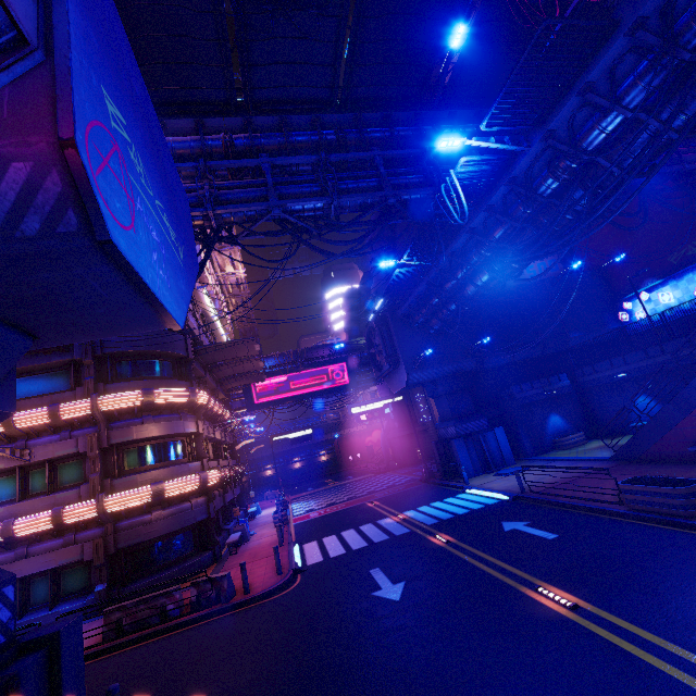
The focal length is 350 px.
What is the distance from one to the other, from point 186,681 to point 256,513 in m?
25.6

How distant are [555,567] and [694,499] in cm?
438

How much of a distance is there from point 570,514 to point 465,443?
38.2ft

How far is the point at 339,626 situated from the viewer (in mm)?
9242

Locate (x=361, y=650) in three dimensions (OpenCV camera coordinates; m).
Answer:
(0.31, 6.93, 7.96)

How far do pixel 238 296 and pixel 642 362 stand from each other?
1492 inches

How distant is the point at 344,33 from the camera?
13.3 metres

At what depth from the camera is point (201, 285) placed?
26172 mm

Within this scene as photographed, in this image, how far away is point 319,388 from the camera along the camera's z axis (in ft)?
145

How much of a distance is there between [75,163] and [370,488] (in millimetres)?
32432

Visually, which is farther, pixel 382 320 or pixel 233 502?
pixel 233 502

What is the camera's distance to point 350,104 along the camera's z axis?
1590 centimetres

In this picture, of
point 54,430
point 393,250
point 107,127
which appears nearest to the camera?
point 107,127

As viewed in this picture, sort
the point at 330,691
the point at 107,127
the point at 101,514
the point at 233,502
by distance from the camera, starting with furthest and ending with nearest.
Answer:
the point at 233,502 → the point at 101,514 → the point at 330,691 → the point at 107,127

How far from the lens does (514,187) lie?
515 inches

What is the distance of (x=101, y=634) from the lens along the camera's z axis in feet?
41.2

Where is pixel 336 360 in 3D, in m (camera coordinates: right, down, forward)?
(-1.47, 1.61, 44.72)

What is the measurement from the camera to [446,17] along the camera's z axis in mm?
13695

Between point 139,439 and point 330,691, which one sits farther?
point 139,439

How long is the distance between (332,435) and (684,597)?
60.1 metres

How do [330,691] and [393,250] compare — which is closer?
[330,691]

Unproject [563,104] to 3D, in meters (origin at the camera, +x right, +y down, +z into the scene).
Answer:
(6.42, -7.22, 10.34)

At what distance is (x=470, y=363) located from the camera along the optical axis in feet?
86.7
